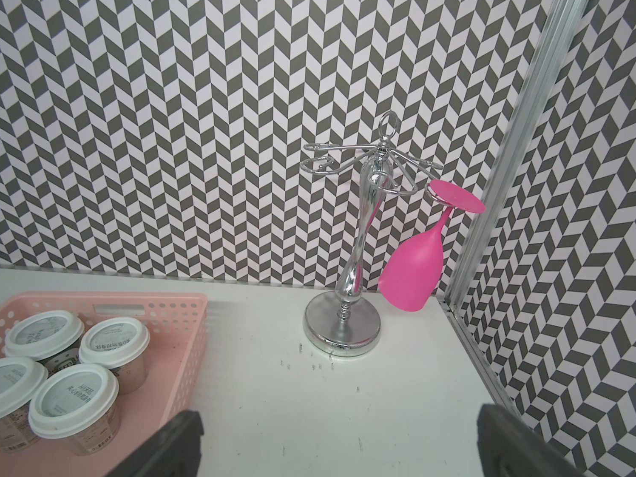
* **TCP to the translucent yogurt tub @ [72, 409] along tool axis:** 13.1 cm
* **TCP to the salmon-pink basket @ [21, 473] along tool axis:** 10.8 cm
* **finger alignment to the salmon-pink basket:** 32.1 cm left, then 23.8 cm down
* **lateral gap from the gripper to the translucent yogurt tub @ [72, 409]:** 26.0 cm left
